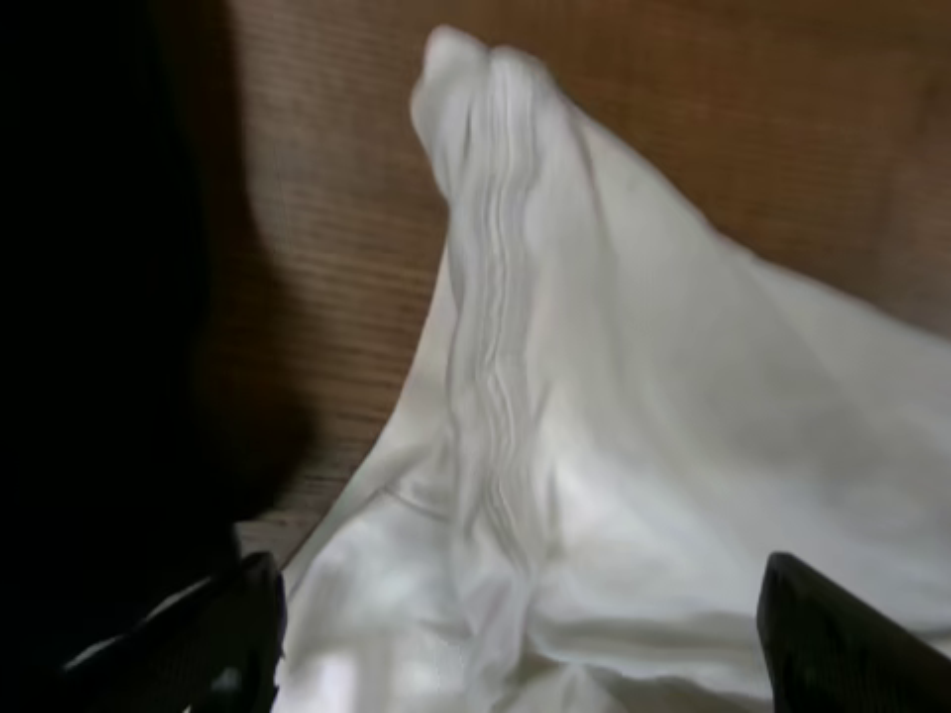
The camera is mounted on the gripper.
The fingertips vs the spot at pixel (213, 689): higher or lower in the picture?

Higher

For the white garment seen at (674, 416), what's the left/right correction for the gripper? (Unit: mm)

Right: 35 millimeters

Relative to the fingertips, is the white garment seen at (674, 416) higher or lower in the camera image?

Higher

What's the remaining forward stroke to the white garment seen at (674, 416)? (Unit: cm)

Approximately 6.0 centimeters

